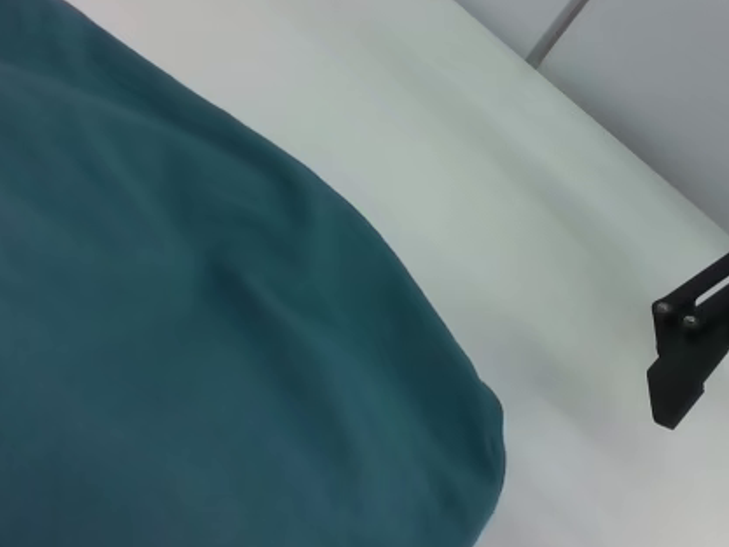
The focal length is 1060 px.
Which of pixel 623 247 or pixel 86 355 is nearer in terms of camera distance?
pixel 86 355

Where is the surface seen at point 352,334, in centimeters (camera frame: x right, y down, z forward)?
(-0.4, 2.2, 37.9)

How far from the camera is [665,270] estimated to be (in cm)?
61.6

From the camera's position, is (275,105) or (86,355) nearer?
(86,355)

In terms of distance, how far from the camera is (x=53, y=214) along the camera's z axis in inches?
13.43

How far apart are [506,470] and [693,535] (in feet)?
0.307

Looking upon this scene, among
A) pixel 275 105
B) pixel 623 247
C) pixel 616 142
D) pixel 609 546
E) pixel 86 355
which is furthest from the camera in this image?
pixel 616 142

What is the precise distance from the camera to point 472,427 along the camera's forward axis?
375 millimetres

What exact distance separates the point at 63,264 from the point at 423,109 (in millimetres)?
303

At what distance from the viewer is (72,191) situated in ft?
1.164

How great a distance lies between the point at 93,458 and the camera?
0.279 metres

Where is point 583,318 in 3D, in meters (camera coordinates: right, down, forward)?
(0.104, 0.022, 0.504)

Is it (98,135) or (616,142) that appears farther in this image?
(616,142)

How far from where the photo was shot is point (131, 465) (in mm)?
285

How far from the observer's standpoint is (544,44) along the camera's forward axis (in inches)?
30.45

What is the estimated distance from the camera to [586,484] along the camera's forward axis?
15.77 inches

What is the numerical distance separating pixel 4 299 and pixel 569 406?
232 millimetres

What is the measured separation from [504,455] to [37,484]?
0.168m

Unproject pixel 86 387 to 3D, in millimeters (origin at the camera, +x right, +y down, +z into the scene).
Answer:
(-75, 31, 297)

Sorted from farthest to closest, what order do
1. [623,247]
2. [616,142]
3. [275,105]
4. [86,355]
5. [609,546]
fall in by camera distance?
[616,142], [623,247], [275,105], [609,546], [86,355]

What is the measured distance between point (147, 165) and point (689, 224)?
434mm

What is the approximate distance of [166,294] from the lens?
343 mm

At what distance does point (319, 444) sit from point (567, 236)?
276 millimetres
